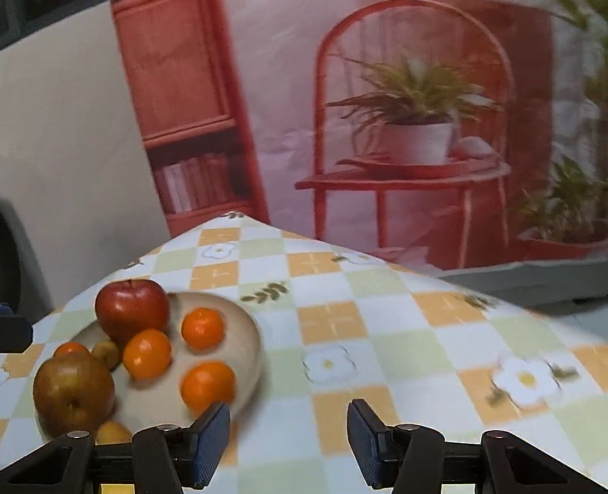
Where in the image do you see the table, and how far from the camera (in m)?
[470, 347], 0.302 m

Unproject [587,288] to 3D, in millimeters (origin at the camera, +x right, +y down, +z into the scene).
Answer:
(821, 84, 966)

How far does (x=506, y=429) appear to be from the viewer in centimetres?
22.7

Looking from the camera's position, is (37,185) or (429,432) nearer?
(429,432)

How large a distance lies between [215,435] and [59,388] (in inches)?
7.44

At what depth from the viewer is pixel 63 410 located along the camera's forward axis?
0.756ft

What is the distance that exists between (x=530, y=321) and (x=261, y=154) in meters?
0.57

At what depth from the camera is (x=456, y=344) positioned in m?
0.31

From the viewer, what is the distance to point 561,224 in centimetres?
86.3

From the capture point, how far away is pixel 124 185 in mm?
1070

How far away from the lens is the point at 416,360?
0.977 feet

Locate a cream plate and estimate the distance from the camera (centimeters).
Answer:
(252, 350), 30.0 centimeters

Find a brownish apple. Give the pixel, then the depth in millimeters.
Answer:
(73, 387), 234 millimeters

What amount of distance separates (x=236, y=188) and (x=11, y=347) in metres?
0.65

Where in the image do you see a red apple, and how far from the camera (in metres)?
(133, 308), 0.315 metres

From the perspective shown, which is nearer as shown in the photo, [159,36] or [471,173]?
[159,36]

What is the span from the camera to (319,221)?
2.766ft

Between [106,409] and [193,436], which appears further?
[106,409]

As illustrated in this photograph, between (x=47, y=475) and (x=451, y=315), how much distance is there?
1.099 feet

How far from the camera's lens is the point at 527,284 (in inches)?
37.19

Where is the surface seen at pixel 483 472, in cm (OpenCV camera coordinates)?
(4.1, 4.8, 7.3)
